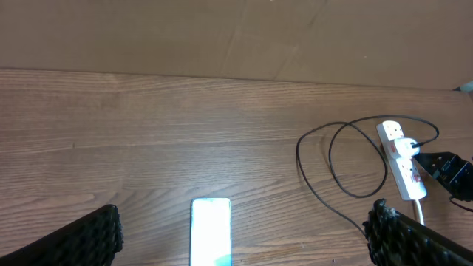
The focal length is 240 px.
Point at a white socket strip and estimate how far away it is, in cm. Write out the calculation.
Location: (404, 170)
Opposite edges: (390, 164), (409, 157)
Size in pixels = √((409 − 390)² + (164 − 157)²) = 20 px
Physical size ≈ 5.4 cm
Distance = focal length × physical size ÷ size in pixels = 240 × 5.4 ÷ 20 = 64.8 cm
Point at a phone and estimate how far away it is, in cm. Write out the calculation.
Location: (211, 213)
Opposite edges: (191, 232), (230, 232)
Size in pixels = 230 − 191 = 39 px
Physical size ≈ 7.5 cm
Distance = focal length × physical size ÷ size in pixels = 240 × 7.5 ÷ 39 = 46.2 cm
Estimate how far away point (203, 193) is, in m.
0.478
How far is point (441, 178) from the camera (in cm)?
54.4
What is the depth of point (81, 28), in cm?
40.4
